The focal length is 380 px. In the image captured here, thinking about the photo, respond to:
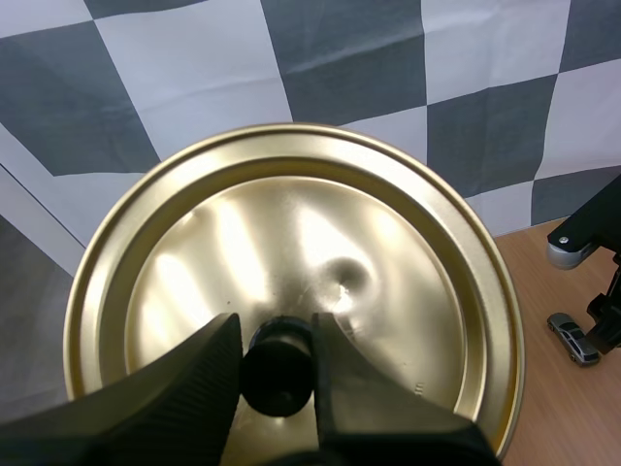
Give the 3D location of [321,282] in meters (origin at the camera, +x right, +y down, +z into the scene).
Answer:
(0.002, 0.020, 0.153)

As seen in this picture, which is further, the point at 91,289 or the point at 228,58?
the point at 228,58

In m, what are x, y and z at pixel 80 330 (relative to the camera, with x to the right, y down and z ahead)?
(-0.094, 0.039, 0.148)

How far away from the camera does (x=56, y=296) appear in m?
1.604

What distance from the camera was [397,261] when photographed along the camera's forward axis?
0.153 meters

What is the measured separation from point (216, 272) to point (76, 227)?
18.57 inches

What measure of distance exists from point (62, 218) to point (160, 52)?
28.8cm

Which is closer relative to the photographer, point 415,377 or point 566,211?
point 415,377

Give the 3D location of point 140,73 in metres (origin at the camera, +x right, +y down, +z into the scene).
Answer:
(-0.177, -0.159, 0.374)

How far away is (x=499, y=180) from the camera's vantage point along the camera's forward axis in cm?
53.1

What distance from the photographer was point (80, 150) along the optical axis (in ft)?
1.401

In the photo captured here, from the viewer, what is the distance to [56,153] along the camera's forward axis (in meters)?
0.429

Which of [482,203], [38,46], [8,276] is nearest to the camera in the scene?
[38,46]

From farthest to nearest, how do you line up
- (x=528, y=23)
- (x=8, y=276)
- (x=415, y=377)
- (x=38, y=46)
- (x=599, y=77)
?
(x=8, y=276), (x=599, y=77), (x=528, y=23), (x=38, y=46), (x=415, y=377)

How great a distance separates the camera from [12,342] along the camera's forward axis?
4.865ft

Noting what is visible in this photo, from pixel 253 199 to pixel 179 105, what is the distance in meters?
0.297

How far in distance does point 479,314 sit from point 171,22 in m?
0.364

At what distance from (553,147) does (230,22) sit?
0.432 metres

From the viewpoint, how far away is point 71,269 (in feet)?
1.790

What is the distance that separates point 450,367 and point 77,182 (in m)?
0.481

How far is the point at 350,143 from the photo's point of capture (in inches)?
5.95

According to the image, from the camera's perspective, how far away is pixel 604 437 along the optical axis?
39.2cm

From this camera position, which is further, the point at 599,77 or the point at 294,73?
the point at 599,77
